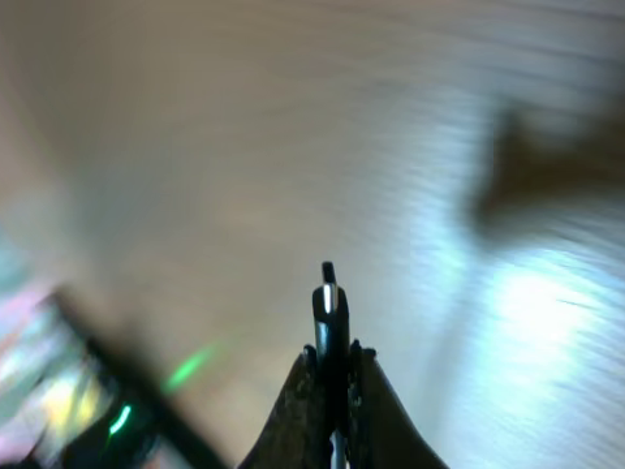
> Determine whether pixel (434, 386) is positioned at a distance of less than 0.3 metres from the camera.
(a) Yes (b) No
a
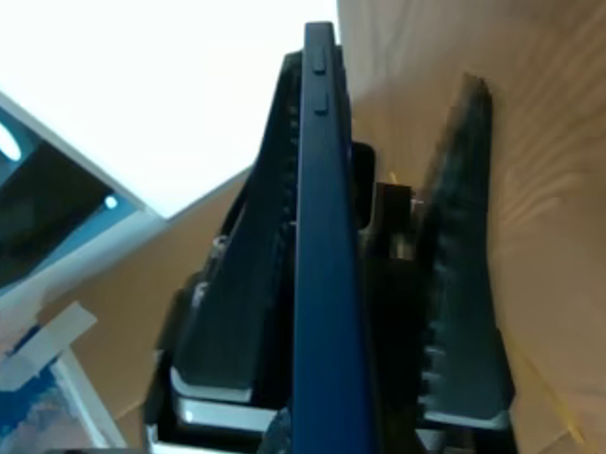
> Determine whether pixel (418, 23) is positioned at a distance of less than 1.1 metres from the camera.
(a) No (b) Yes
b
